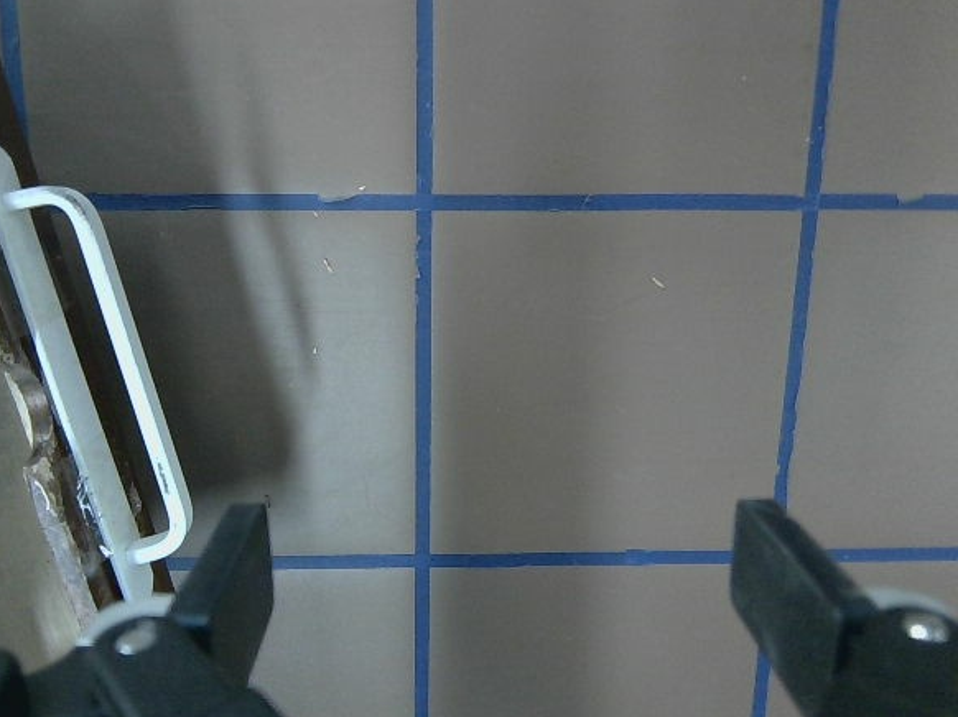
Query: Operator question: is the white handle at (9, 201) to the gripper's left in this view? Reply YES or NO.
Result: YES
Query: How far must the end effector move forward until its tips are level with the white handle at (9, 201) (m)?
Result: Roughly 0.157 m
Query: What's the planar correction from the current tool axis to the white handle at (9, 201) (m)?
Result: Left: 0.187 m, then up: 0.060 m
